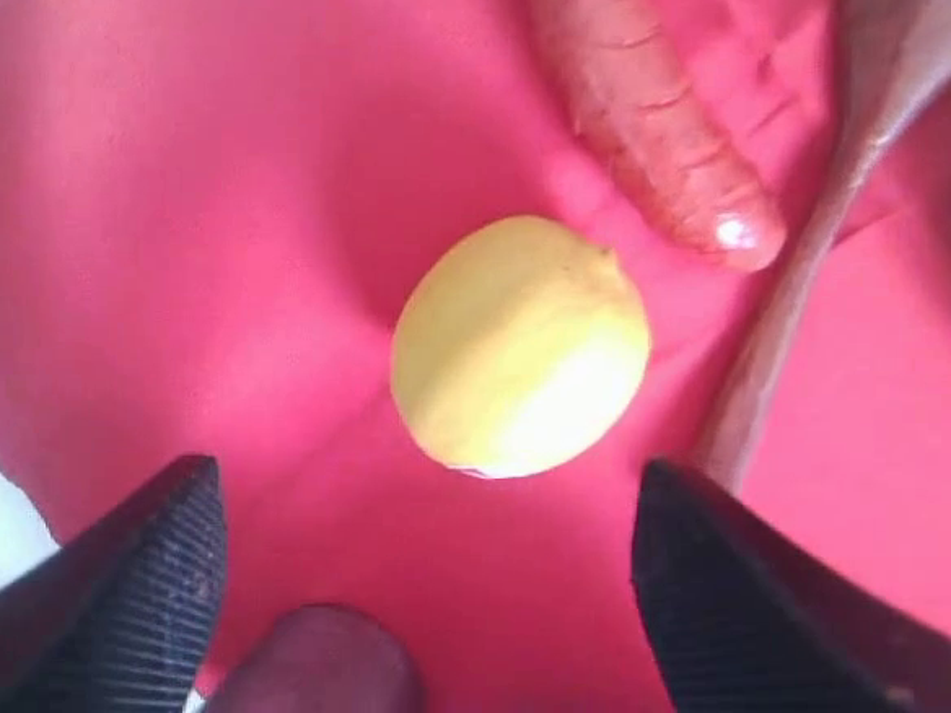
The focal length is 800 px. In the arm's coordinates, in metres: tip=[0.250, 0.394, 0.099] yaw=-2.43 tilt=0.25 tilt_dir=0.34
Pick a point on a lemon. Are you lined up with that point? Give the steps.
Lemon: pixel (521, 337)
Where the gripper would land: (492, 377)
Offset right in the image ~ 0.006 m
Offset up in the image ~ 0.008 m
Image right, in the arm's axes = (cos(yaw), sin(yaw)) = (cos(-2.43), sin(-2.43)) = (-0.757, -0.653)
Image up, in the arm's axes = (-sin(yaw), cos(yaw)) = (0.653, -0.757)
Move = offset right * image right + offset up * image up = 0.006 * (-0.757, -0.653) + 0.008 * (0.653, -0.757) = (0.001, -0.010) m
Goal = tip + move = (0.250, 0.394) + (0.001, -0.010) = (0.251, 0.384) m
Length of the move = sqrt(0.001**2 + (-0.010)**2) = 0.010 m
Lined up (within 0.02 m)? 0.010 < 0.02, so yes
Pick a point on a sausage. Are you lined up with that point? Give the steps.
Sausage: pixel (604, 46)
Where the gripper would land: (492, 377)
Offset right in the image ~ 0.018 m
Offset up in the image ~ 0.070 m
Image right, in the arm's axes = (cos(yaw), sin(yaw)) = (cos(-2.43), sin(-2.43)) = (-0.757, -0.653)
Image up, in the arm's axes = (-sin(yaw), cos(yaw)) = (0.653, -0.757)
Move = offset right * image right + offset up * image up = 0.018 * (-0.757, -0.653) + 0.070 * (0.653, -0.757) = (0.032, -0.065) m
Goal = tip + move = (0.250, 0.394) + (0.032, -0.065) = (0.282, 0.329) m
Length of the move = sqrt(0.032**2 + (-0.065)**2) = 0.072 m
Lined up (within 0.02 m)? 0.072 >= 0.02, so no
